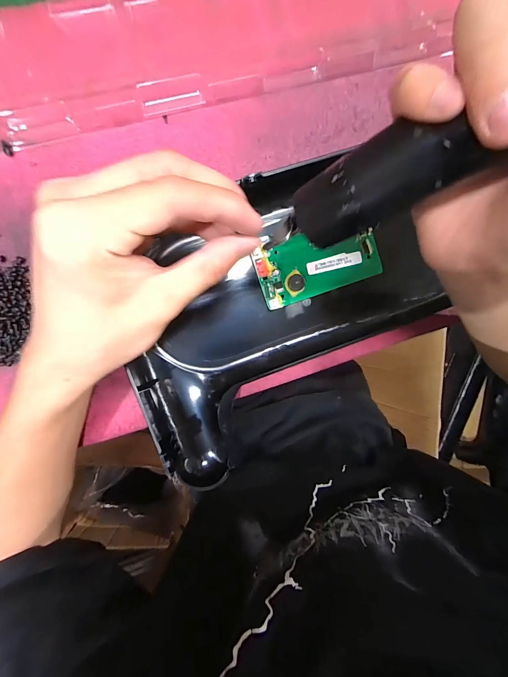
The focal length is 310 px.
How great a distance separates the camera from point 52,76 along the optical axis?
0.239 meters

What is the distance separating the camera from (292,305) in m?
0.271

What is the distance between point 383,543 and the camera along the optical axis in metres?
0.261

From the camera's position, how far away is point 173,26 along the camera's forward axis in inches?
9.62

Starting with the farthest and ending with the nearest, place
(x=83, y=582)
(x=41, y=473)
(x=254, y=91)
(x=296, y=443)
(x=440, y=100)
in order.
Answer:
1. (x=296, y=443)
2. (x=254, y=91)
3. (x=83, y=582)
4. (x=41, y=473)
5. (x=440, y=100)

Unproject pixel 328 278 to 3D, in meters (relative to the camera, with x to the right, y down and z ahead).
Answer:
(0.065, -0.052, 0.269)

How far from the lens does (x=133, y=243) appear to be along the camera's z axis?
122 millimetres

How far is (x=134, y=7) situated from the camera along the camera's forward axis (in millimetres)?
237

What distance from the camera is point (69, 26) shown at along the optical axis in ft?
0.779

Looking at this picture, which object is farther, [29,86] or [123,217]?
[29,86]

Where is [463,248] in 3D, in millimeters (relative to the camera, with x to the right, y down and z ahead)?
(97, -41, 144)

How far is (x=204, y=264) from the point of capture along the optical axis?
5.83 inches

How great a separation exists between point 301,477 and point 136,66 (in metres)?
0.447

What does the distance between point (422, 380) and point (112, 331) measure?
0.615 m

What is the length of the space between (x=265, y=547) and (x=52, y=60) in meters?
0.469

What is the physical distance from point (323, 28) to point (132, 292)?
27.9cm

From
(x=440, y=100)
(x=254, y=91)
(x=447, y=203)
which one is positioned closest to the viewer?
(x=440, y=100)

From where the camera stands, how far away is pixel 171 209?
4.83 inches

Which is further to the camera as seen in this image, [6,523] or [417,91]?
[6,523]

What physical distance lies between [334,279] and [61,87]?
0.856 ft

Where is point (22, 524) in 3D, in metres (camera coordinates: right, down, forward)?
(-0.164, 0.132, 0.220)

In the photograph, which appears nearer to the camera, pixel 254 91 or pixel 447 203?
pixel 447 203

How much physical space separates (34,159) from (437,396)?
67.4cm
